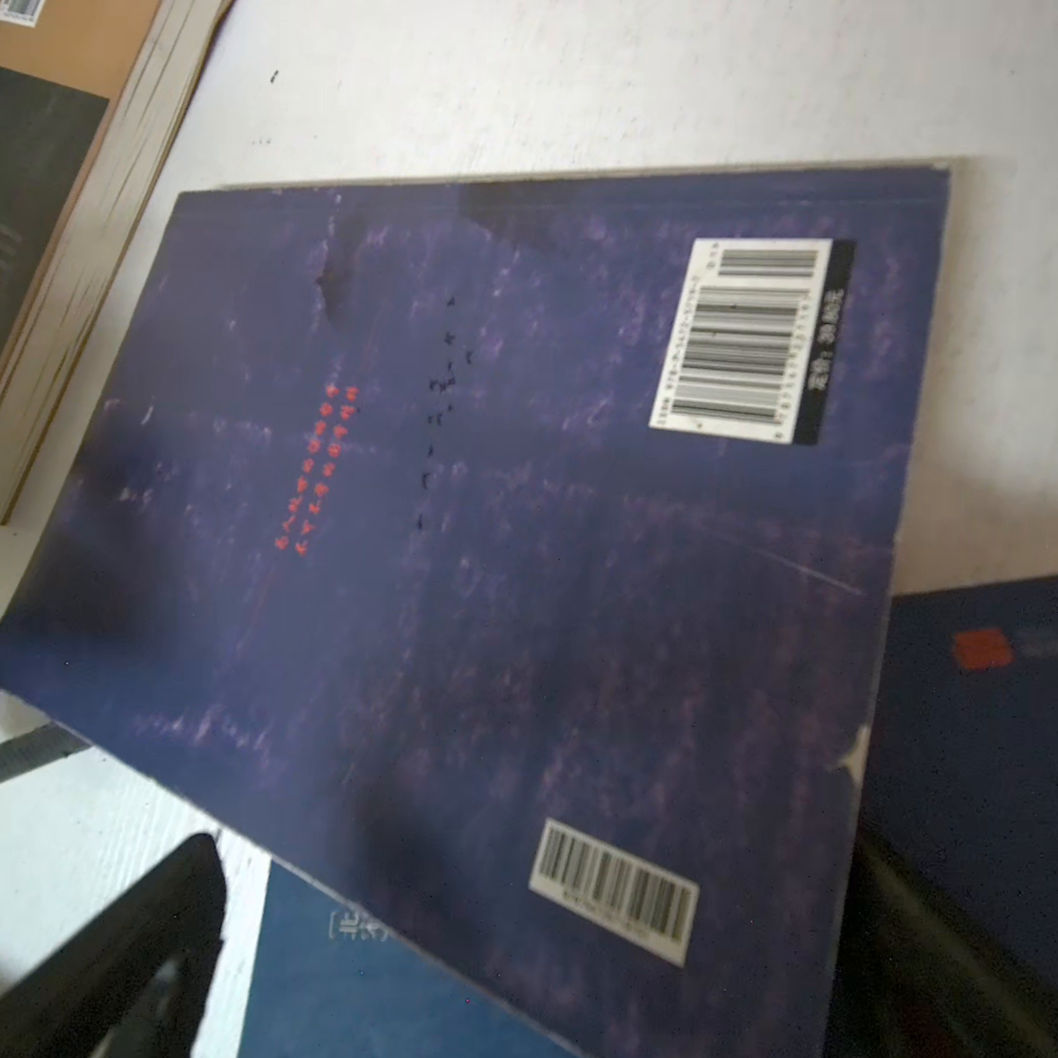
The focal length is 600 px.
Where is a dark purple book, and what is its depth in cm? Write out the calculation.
Location: (479, 558)
Edges: (391, 934), (501, 180)
Size in pixels = √((501 - 391)² + (934 - 180)²) = 762 px
Physical size ≈ 15.4 cm
Distance = focal length · physical size / size in pixels = 600 · 15.4 / 762 = 12.1 cm
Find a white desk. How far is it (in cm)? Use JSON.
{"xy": [569, 83], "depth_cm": 15.3}
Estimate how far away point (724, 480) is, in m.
0.106
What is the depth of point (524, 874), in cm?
10.5
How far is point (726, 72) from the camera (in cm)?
13.7
